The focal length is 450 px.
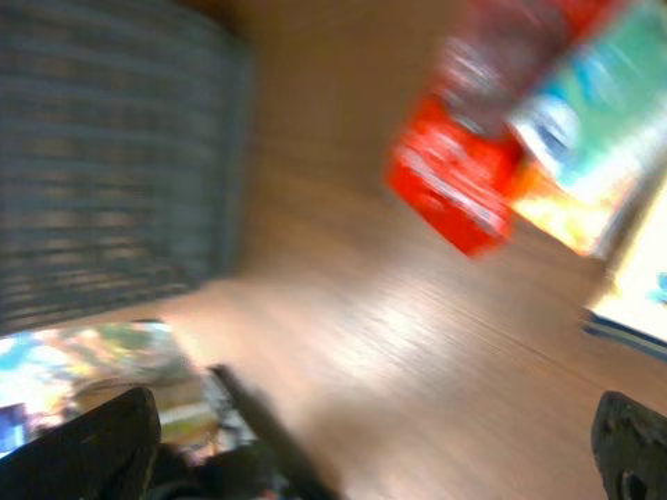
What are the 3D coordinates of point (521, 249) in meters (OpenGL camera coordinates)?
(0.116, 0.000, -0.268)

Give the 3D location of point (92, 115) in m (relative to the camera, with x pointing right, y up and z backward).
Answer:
(-0.242, 0.136, -0.476)

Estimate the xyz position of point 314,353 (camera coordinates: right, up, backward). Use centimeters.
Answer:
(-1.8, -10.6, -46.4)

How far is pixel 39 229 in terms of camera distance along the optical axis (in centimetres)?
47.7

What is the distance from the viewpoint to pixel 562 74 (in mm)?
191

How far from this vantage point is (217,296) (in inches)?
26.17

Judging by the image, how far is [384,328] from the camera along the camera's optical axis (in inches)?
14.79

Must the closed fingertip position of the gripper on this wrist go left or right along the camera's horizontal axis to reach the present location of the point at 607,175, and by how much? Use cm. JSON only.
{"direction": "right", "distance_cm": 11.5}

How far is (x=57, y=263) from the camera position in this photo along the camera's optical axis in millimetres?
499

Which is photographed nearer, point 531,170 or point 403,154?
point 531,170

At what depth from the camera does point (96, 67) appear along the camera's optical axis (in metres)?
0.467

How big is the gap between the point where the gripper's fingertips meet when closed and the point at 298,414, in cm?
43.4

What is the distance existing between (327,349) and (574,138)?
12.47 inches

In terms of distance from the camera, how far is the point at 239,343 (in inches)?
24.09

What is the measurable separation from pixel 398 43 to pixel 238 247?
1.131 ft

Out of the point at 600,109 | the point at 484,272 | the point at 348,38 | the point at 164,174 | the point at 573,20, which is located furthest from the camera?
the point at 164,174

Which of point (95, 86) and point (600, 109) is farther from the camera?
point (95, 86)

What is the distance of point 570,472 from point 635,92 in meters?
0.211

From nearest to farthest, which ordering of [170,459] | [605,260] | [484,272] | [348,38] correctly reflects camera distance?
[605,260], [484,272], [348,38], [170,459]

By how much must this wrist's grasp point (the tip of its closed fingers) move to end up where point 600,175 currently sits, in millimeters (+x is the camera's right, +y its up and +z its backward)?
(111, 68, -97)

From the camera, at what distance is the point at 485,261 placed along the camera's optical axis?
0.290 meters

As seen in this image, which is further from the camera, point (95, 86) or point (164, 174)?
point (164, 174)

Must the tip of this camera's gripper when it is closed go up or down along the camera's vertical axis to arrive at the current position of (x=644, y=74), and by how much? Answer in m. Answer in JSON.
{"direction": "up", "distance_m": 0.103}

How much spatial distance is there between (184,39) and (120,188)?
179mm

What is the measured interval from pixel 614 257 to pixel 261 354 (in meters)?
0.429

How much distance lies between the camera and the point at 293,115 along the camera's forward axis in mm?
471

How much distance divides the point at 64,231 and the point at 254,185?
20.2 cm
